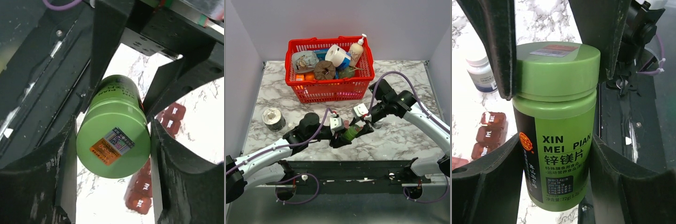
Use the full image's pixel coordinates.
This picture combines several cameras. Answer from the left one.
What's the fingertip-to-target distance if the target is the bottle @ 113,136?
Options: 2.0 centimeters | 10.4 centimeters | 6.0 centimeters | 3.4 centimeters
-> 2.0 centimeters
